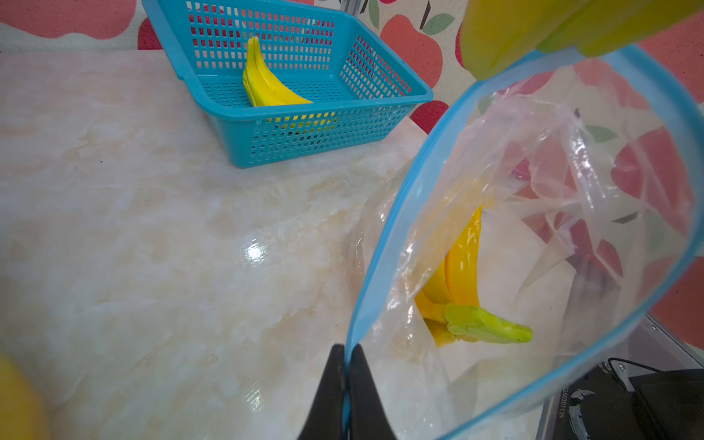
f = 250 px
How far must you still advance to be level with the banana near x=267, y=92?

35 centimeters

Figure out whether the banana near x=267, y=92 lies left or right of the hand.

left

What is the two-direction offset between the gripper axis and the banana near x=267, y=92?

left 12 centimeters, up 8 centimeters

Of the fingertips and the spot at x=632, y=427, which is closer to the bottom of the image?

the spot at x=632, y=427

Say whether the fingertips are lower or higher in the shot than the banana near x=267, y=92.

lower

